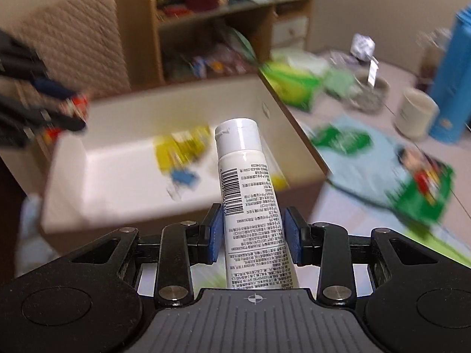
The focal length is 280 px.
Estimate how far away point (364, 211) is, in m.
0.412
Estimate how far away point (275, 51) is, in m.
1.354
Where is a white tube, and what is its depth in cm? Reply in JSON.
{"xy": [258, 263], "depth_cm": 12.1}
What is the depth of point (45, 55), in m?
0.692
